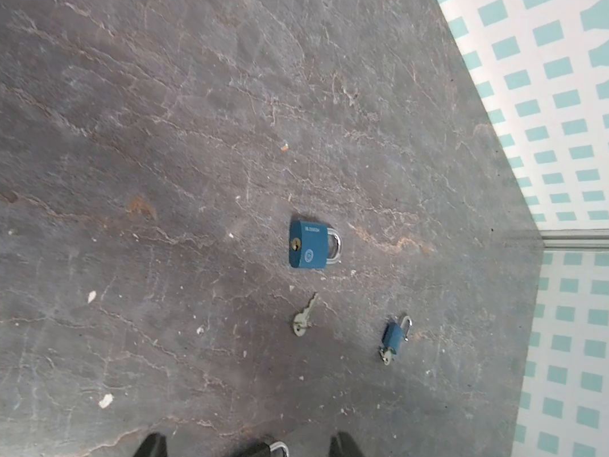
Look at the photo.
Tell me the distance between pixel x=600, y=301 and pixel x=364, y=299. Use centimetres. 67.3 cm
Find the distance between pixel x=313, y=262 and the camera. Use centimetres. 33.2 cm
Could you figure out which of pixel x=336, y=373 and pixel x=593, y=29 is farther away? Pixel x=593, y=29
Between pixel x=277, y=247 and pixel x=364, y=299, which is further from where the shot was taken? Pixel x=364, y=299
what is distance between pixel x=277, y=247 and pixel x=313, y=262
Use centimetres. 3.4 cm
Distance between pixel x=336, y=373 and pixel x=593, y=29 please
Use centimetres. 54.3 cm
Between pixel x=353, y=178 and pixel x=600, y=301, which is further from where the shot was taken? Pixel x=600, y=301
